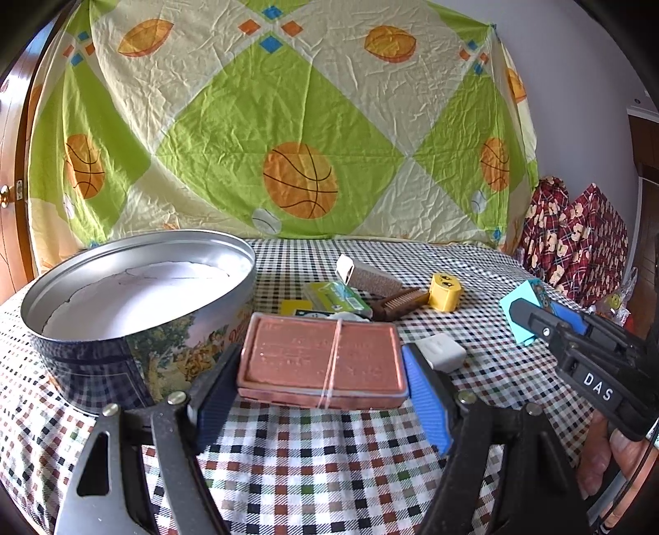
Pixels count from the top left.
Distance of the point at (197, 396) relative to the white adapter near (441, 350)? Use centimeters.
18.4 cm.
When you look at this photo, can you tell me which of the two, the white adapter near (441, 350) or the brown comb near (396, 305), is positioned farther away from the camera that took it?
The brown comb.
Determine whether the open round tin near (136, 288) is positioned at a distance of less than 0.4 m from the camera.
Yep.
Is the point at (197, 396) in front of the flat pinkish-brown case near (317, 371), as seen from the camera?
Yep.
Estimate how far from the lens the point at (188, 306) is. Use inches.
9.8 in.
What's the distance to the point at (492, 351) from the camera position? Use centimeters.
21.5 cm.
